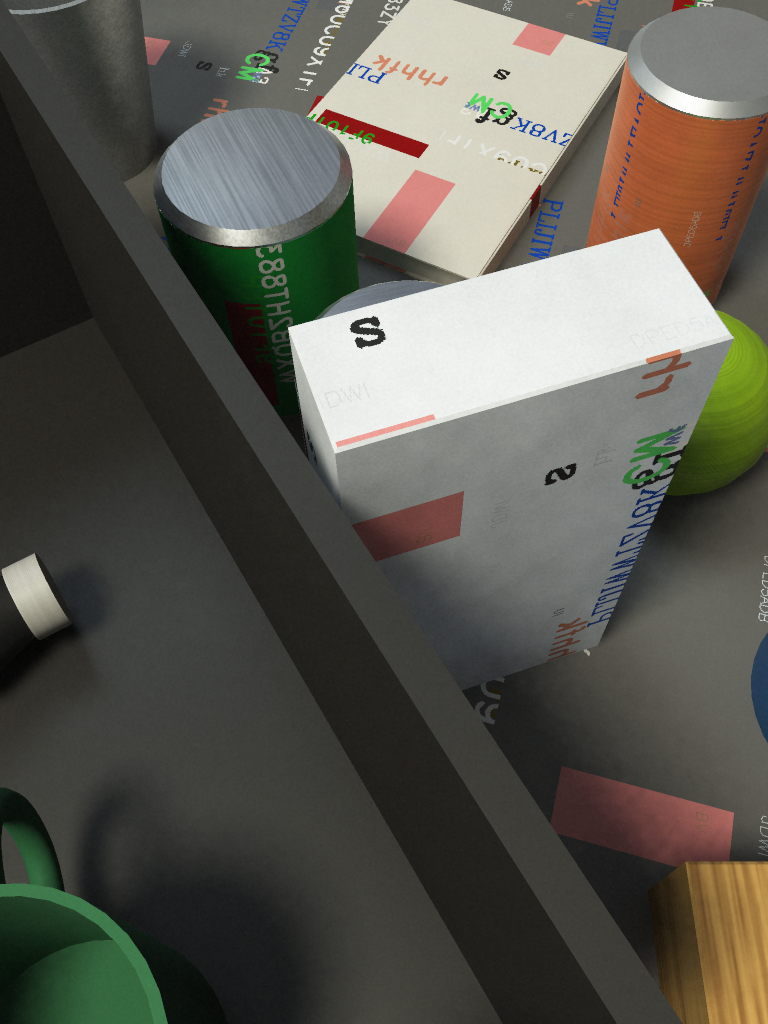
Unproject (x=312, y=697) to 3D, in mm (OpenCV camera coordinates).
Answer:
(-27, 70, 363)

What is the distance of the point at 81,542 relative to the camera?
398 mm

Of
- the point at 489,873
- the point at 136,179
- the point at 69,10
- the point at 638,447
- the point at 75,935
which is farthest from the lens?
the point at 136,179

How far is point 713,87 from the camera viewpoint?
35.3 cm

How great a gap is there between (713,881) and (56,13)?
0.423m

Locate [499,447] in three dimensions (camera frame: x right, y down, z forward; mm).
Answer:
(27, -15, 224)

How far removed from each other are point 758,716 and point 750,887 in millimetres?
90

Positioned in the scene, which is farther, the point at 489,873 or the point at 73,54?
the point at 73,54

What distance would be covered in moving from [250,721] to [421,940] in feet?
0.320

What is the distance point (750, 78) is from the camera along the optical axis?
355 millimetres

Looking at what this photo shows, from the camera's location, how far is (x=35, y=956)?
0.309 metres

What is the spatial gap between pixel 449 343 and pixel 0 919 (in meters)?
0.196

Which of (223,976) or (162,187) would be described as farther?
(162,187)

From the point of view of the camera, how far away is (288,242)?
342 mm

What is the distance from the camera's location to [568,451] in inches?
9.31

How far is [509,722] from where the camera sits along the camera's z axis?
0.359m

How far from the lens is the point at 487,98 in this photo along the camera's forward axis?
20.43 inches
